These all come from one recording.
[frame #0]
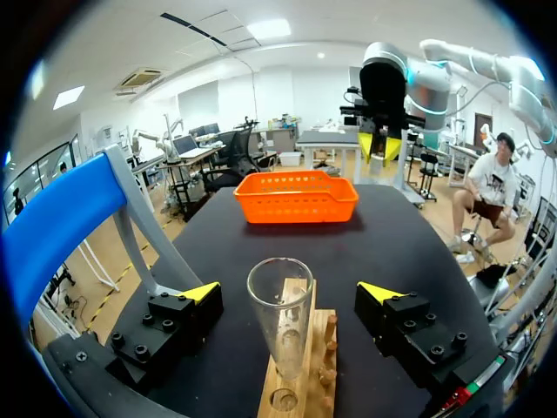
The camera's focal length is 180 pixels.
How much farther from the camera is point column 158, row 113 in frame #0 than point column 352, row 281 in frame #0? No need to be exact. About 369 centimeters.
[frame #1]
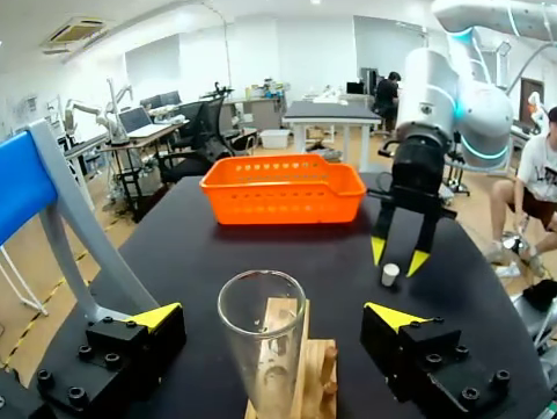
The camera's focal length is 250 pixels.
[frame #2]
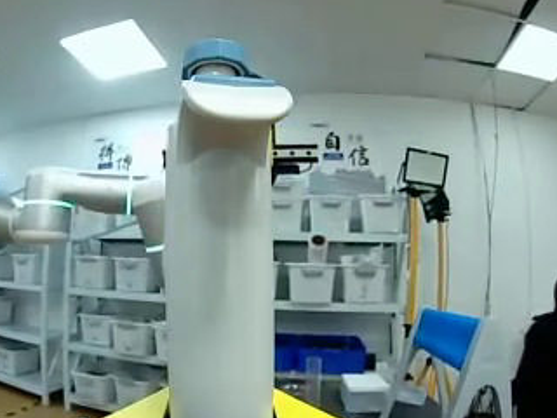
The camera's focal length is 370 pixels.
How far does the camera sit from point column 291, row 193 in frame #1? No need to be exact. About 41 centimeters.
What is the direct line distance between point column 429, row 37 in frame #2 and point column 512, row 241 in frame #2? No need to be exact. About 170 centimeters.
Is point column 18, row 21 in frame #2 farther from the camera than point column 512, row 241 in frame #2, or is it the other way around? Point column 512, row 241 in frame #2.
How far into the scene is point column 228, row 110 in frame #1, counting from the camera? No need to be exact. About 363 centimeters.
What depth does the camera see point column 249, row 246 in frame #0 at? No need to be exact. About 39 centimeters.
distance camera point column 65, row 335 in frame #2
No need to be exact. About 225 centimeters.
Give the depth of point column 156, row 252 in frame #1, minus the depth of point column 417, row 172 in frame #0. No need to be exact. -270 centimeters.
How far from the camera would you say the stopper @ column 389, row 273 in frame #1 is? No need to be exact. About 29 centimeters.
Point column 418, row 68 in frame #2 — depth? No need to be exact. About 252 centimeters.
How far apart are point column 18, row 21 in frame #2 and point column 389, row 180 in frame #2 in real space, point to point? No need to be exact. About 290 centimeters.
